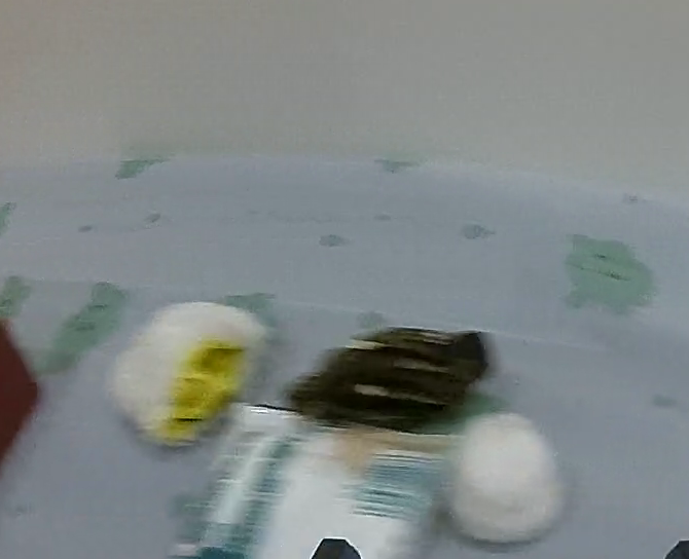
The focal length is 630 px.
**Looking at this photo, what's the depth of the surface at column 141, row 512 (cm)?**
Its depth is about 23.3 cm.

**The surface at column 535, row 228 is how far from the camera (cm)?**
Maybe 32.4 cm.

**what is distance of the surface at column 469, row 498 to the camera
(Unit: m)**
0.185 m or so.

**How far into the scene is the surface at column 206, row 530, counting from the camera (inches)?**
I'd say 7.7 in.

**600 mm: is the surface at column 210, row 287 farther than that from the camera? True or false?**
False.

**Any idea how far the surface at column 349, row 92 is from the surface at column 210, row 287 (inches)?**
About 5.7 in apart.

